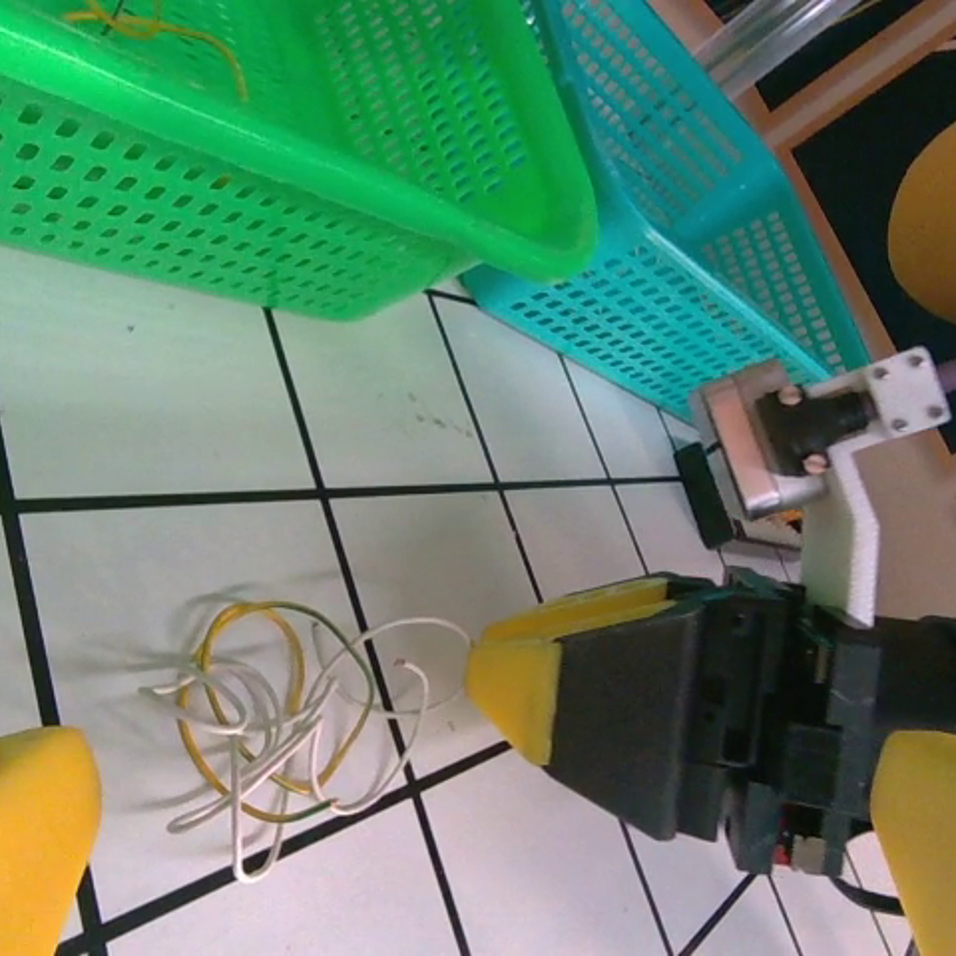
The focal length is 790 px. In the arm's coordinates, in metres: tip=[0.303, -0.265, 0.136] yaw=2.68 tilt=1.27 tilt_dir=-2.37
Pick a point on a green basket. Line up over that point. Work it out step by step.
Green basket: pixel (399, 150)
Where the gripper would land: (46, 902)
Gap right in the image ≈ 0.035 m
Gap up in the image ≈ 0.282 m
Image right, in the arm's axes = (cos(yaw), sin(yaw)) = (cos(2.68), sin(2.68)) = (-0.895, 0.445)
Image up, in the arm's axes = (-sin(yaw), cos(yaw)) = (-0.445, -0.895)
Move = gap right · image right + gap up · image up = 0.035 · (-0.895, 0.445) + 0.282 · (-0.445, -0.895) = (-0.157, -0.237) m
New position = tip + move = (0.303, -0.265) + (-0.157, -0.237) = (0.146, -0.502) m
Distance to move = √((-0.157)² + (-0.237)²) = 0.284 m
Already lined up (within 0.02 m)? 0.284 ≥ 0.02, so no
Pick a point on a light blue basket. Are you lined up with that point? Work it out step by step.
Light blue basket: pixel (708, 279)
Where the gripper would land: (46, 902)
Gap right in the image ≈ 0.155 m
Gap up in the image ≈ 0.247 m
Image right, in the arm's axes = (cos(yaw), sin(yaw)) = (cos(2.68), sin(2.68)) = (-0.895, 0.445)
Image up, in the arm's axes = (-sin(yaw), cos(yaw)) = (-0.445, -0.895)
Move = gap right · image right + gap up · image up = 0.155 · (-0.895, 0.445) + 0.247 · (-0.445, -0.895) = (-0.249, -0.152) m
New position = tip + move = (0.303, -0.265) + (-0.249, -0.152) = (0.054, -0.417) m
Distance to move = √((-0.249)² + (-0.152)²) = 0.292 m
Lined up (within 0.02 m)? 0.292 ≥ 0.02, so no
